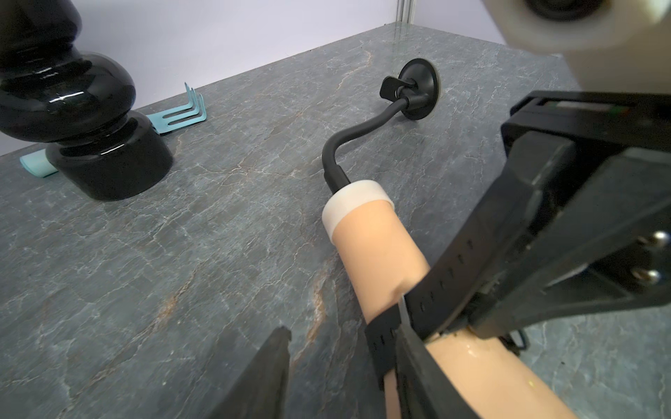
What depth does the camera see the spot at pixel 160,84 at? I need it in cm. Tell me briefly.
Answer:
Measured from the camera, the spot at pixel 160,84 is 40 centimetres away.
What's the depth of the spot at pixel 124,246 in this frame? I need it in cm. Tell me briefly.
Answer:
In this image, the depth of the spot at pixel 124,246 is roughly 21 centimetres.
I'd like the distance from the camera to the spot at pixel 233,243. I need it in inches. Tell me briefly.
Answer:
From the lens, the spot at pixel 233,243 is about 8 inches away.
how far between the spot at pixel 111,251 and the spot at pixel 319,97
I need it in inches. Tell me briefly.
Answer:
Between the spot at pixel 111,251 and the spot at pixel 319,97, the distance is 12 inches.
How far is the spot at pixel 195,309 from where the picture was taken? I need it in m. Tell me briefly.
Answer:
In camera coordinates, the spot at pixel 195,309 has a depth of 0.17 metres.
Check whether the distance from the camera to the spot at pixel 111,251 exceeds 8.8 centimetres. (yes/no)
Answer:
yes
